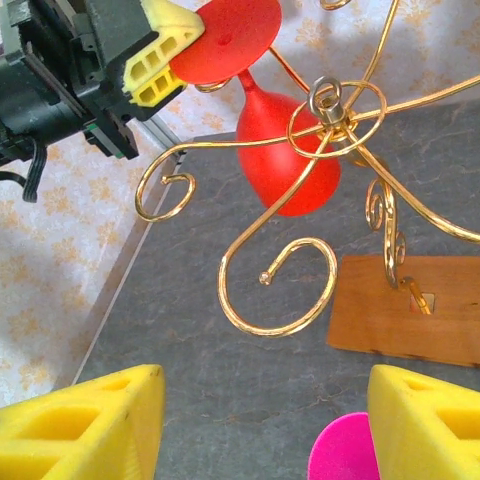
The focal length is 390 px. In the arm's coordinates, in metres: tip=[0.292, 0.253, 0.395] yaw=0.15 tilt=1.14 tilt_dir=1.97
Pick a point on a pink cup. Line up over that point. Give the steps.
Pink cup: at (347, 452)
Where the gripper would land: below the image
Error right in the image ≈ -0.065 m
Error up in the image ≈ 0.014 m
Image right, in the arm's axes = (cos(yaw), sin(yaw)) = (cos(0.15), sin(0.15)) = (0.989, 0.149)
Image up, in the arm's axes = (-sin(yaw), cos(yaw)) = (-0.149, 0.989)
Move = error right × image right + error up × image up = -0.065 × (0.989, 0.149) + 0.014 × (-0.149, 0.989) = (-0.066, 0.004) m
Goal = tip + move = (0.292, 0.253) + (-0.066, 0.004) = (0.226, 0.257) m
Distance to move = √((-0.066)² + 0.004²) = 0.066 m
Lined up before moving (within 0.02 m)? 0.066 ≥ 0.02, so no
